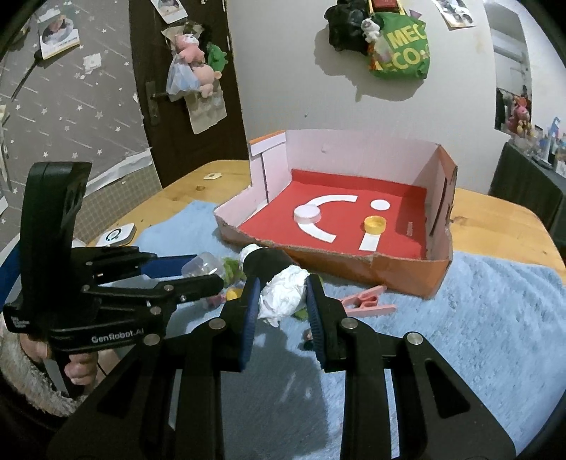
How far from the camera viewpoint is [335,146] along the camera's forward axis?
35.7 centimetres

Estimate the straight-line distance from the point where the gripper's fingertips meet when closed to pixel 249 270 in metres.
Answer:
0.03

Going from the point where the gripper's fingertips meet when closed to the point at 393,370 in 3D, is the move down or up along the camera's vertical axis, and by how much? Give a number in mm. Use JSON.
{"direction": "down", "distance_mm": 18}

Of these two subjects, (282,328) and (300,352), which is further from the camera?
(282,328)

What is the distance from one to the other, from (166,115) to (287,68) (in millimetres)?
820

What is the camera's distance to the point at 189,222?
1.199ft

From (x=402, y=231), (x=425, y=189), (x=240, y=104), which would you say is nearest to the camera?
(x=402, y=231)

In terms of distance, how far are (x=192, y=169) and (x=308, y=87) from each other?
0.91 metres

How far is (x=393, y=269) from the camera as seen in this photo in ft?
0.57

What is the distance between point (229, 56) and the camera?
1.22m

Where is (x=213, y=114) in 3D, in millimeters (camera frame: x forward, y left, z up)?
(1293, 459, 758)

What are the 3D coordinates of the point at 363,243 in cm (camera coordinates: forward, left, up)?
(25.8, -10.2, -2.2)

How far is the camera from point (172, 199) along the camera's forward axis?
47.9 cm

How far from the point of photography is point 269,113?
143.9 cm

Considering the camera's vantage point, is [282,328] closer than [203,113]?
Yes

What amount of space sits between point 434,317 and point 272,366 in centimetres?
15.9

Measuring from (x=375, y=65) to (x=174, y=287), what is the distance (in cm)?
122.5

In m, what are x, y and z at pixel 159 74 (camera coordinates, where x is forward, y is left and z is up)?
(0.863, 0.683, 0.854)

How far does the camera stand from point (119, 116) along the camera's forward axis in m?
0.74

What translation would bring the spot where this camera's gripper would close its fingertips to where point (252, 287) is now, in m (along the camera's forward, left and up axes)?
(-0.024, 0.015, 0.006)

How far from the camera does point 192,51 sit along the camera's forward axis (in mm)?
859

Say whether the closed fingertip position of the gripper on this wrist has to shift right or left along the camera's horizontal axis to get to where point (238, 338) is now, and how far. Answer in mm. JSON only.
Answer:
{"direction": "left", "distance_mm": 17}

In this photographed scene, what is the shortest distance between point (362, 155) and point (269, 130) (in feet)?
4.40

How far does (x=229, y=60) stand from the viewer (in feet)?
4.10

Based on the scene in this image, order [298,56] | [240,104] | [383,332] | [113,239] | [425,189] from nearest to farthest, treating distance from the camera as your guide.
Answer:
[383,332]
[425,189]
[113,239]
[298,56]
[240,104]

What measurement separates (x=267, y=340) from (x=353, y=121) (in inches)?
52.39

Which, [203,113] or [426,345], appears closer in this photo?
[426,345]
